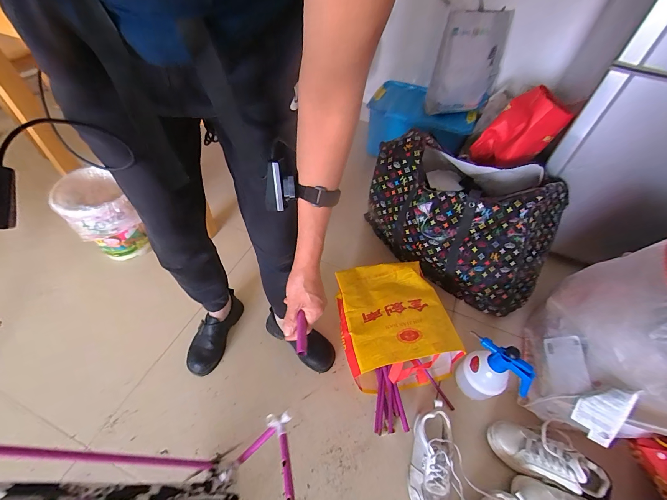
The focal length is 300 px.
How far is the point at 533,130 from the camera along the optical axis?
41.76 inches

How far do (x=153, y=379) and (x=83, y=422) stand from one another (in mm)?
228

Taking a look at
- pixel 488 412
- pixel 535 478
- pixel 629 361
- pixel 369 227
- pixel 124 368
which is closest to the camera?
pixel 629 361

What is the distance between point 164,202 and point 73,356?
0.819 m

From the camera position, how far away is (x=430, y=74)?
159.0cm

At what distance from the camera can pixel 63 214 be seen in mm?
969

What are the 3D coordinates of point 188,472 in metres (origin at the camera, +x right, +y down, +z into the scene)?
(-0.281, 0.433, 0.590)

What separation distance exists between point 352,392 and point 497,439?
411mm

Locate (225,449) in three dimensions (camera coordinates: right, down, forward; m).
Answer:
(-0.284, 0.527, 0.803)

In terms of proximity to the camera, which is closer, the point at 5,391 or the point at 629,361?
the point at 629,361

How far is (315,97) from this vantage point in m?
0.327

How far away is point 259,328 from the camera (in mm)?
1032

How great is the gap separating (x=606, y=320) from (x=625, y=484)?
57.0cm

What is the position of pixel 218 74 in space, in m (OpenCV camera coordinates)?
(-0.140, -0.215, 0.372)

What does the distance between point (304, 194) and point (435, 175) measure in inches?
39.81

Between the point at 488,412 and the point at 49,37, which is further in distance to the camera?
the point at 488,412

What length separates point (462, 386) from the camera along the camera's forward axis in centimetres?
91.6

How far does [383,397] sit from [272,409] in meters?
0.322

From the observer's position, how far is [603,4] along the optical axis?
127.1cm

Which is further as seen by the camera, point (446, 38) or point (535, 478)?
point (446, 38)

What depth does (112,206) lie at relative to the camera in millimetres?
986

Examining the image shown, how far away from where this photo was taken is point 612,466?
0.933m

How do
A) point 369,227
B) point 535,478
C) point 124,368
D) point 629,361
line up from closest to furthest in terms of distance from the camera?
point 629,361
point 535,478
point 124,368
point 369,227
